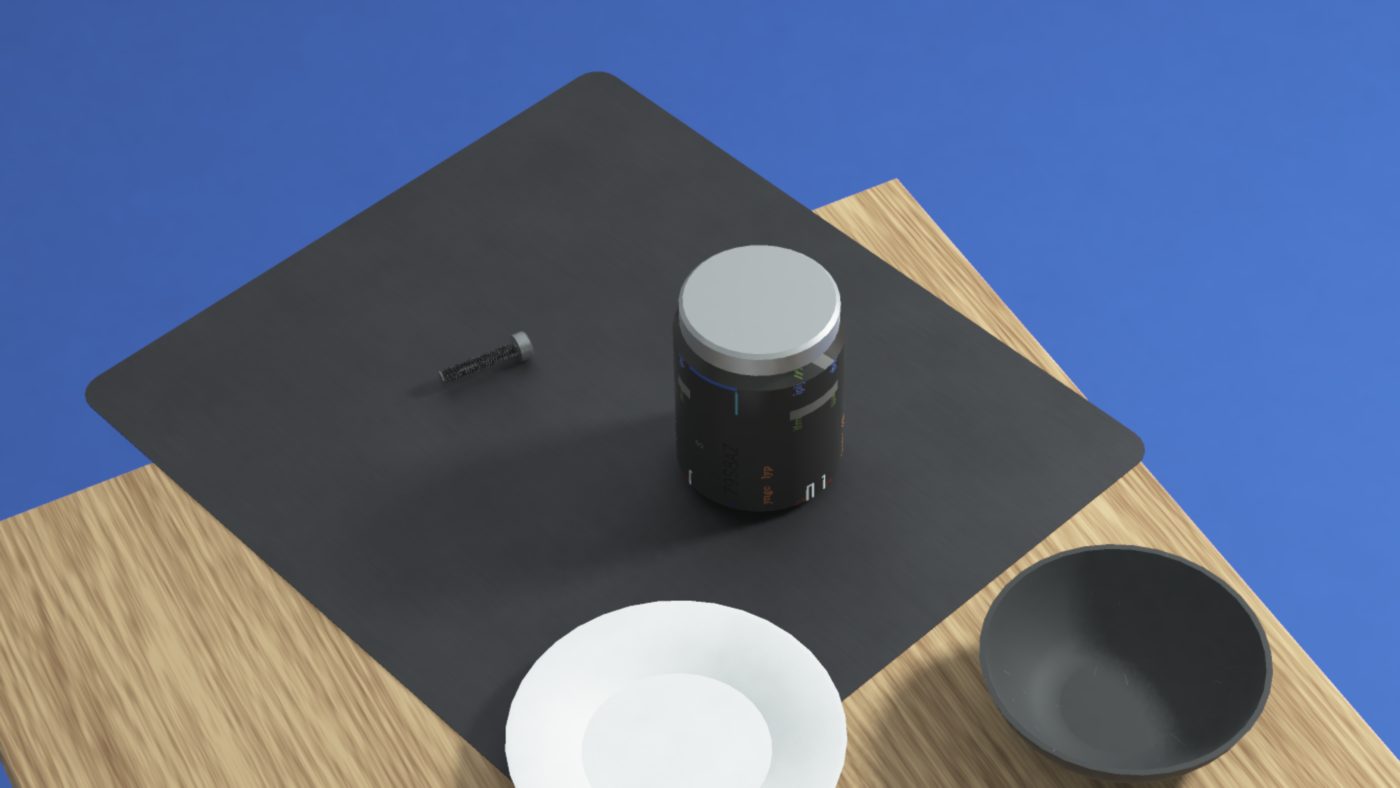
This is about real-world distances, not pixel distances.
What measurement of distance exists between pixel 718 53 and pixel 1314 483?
705 millimetres

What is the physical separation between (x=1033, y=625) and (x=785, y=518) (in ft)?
0.481

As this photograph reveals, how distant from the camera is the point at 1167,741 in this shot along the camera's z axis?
1.373 m

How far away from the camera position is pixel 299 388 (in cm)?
154.3

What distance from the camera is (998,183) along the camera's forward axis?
8.317 feet

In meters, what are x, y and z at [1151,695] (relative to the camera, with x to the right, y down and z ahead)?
(0.215, 0.144, 1.392)

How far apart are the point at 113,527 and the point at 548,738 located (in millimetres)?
268

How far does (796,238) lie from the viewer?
161.6cm

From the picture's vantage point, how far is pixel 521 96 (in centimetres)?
262.3

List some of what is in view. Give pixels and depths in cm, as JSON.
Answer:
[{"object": "bowl", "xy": [1125, 662], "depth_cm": 140.6}]

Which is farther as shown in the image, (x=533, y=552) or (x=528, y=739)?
(x=533, y=552)

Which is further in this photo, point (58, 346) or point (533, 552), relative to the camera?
point (58, 346)

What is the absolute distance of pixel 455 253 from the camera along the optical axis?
1.612m

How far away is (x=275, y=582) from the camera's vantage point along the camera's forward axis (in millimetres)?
1453

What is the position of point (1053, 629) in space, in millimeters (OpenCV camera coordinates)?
(170, 114, 1407)

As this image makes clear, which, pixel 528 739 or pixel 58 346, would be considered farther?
pixel 58 346

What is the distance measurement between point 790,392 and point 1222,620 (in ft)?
0.765

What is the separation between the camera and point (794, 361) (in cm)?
140.2
